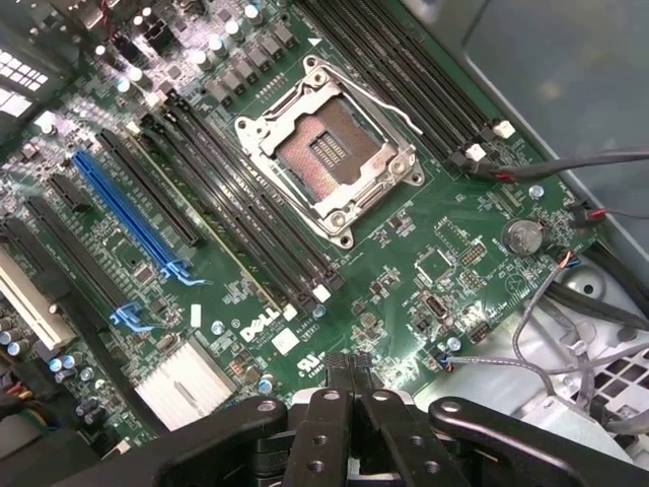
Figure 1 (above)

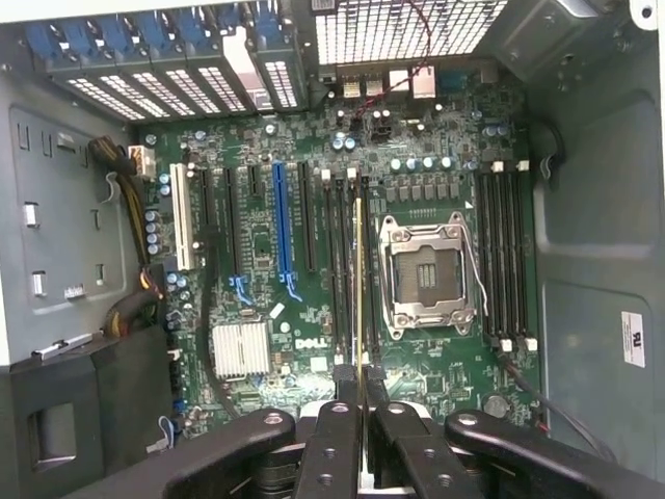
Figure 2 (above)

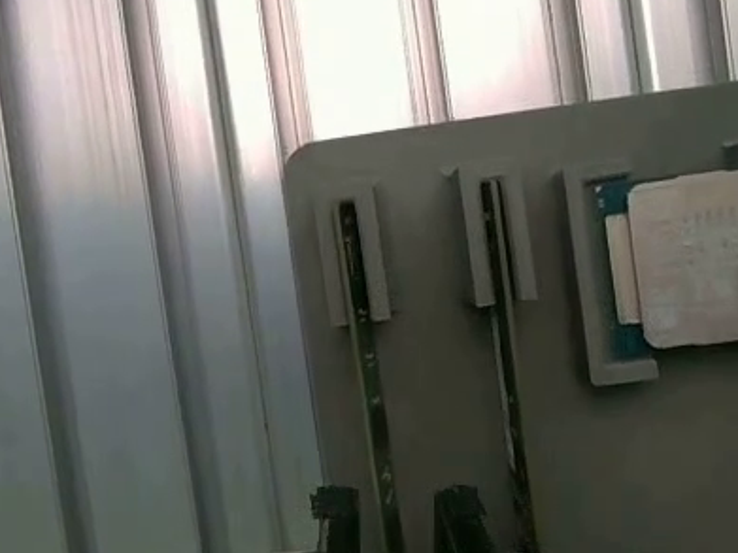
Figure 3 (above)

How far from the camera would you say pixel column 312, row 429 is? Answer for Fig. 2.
105 mm.

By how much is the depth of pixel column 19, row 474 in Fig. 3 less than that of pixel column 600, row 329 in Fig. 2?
49 mm.

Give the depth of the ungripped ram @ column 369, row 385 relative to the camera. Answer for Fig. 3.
196 mm.

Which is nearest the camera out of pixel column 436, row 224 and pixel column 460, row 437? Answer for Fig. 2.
Pixel column 460, row 437.

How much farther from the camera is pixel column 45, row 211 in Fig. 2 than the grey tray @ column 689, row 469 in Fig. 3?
31 mm.

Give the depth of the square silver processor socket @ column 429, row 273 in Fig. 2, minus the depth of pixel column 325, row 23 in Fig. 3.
128 mm.

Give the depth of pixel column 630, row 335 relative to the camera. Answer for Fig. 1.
243 mm.

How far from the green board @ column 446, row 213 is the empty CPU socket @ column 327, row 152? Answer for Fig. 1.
80 mm.

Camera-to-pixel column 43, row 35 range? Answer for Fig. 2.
218 mm.

